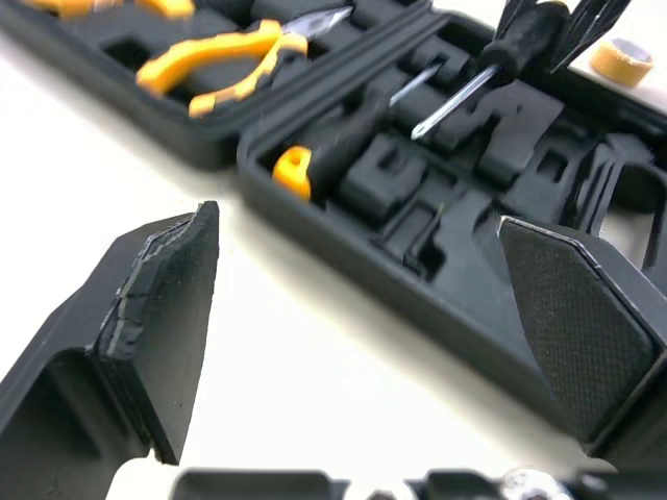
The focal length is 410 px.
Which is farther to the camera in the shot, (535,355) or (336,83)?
(336,83)

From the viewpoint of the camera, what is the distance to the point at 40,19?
8.30 inches

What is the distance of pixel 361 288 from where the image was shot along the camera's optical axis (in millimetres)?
177

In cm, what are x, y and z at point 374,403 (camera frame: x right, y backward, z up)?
(1.6, -15.4, -5.8)

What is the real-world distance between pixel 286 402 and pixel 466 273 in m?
0.089

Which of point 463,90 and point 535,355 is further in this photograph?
point 463,90

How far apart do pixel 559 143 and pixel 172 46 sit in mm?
232

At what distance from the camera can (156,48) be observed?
0.699ft

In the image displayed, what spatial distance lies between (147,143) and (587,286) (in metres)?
0.214

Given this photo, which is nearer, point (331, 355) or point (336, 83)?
point (331, 355)

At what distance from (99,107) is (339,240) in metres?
0.164

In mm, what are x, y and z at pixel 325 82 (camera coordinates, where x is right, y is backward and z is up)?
(-4, -222, 91)

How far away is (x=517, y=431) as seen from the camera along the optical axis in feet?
0.506

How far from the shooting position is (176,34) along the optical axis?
0.730 feet

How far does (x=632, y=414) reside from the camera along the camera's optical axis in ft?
0.197

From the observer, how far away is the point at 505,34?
8.98 inches

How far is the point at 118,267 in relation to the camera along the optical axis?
64 millimetres

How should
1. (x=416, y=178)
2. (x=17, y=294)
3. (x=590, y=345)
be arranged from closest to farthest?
(x=590, y=345), (x=17, y=294), (x=416, y=178)

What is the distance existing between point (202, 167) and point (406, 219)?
105 mm

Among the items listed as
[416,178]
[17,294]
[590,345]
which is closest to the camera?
[590,345]

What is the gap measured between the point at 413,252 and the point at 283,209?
0.199 feet

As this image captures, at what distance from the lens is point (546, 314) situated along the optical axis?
0.260 feet

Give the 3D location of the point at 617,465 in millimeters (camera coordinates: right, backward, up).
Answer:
(45, -63, -34)
